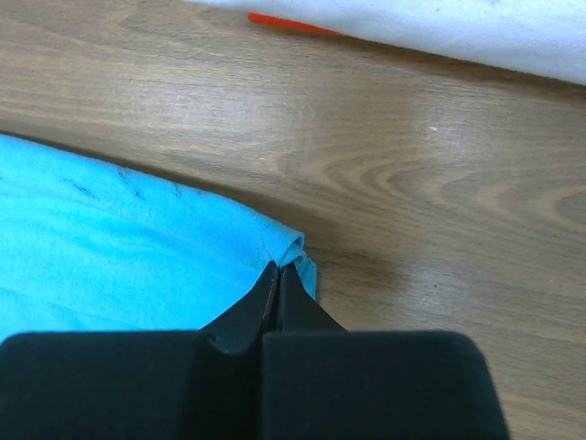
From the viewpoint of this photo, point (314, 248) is 0.17 m away.
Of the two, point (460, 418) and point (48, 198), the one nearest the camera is point (460, 418).
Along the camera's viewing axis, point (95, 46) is 0.17 m out.
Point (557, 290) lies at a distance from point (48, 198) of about 0.25 m.
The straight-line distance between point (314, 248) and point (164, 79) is 0.11 m.
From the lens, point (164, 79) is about 0.17 m away.
